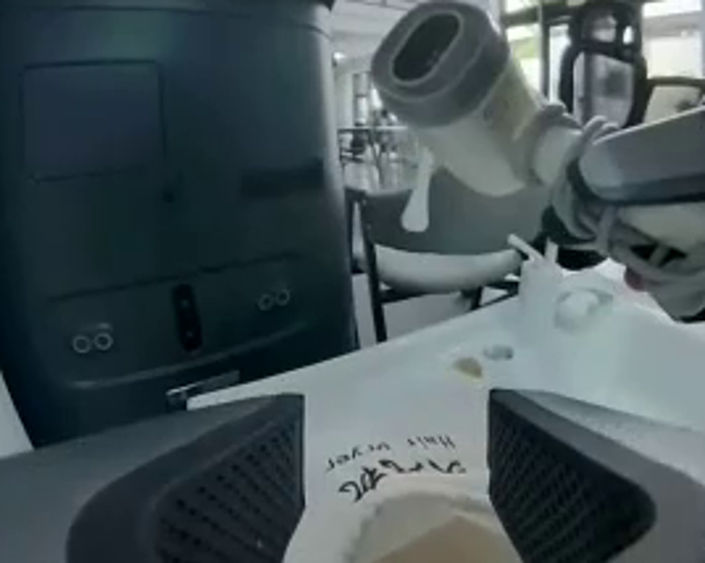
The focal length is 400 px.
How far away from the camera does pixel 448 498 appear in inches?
9.08

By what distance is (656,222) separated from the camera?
0.532 feet

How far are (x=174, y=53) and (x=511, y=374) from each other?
56.8 cm

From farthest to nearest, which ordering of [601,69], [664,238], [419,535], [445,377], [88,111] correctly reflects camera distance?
[601,69]
[445,377]
[88,111]
[419,535]
[664,238]

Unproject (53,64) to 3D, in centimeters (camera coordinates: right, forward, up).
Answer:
(-33.0, 34.0, 21.2)

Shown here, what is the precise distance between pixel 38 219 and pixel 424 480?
1.484ft

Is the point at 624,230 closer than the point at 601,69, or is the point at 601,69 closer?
the point at 624,230

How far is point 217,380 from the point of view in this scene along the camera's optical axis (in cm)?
54.3

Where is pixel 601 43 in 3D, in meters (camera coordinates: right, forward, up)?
(0.714, 0.872, 0.663)

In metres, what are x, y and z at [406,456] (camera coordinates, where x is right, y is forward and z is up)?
(0.039, 0.301, -0.134)

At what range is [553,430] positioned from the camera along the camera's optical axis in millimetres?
75

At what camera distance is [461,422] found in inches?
17.05

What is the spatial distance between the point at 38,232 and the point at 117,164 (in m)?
0.118

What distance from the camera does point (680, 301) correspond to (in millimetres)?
176

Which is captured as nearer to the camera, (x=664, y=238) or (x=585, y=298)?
(x=664, y=238)

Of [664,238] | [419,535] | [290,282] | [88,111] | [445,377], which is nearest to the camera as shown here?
[664,238]

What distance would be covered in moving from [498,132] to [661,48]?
5341 millimetres

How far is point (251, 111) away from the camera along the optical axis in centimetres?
46.4

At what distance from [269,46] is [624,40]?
1109 millimetres

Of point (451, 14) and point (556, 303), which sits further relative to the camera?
point (556, 303)

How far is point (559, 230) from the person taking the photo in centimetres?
21.1

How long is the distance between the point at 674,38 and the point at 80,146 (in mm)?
5435

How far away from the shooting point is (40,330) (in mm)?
419
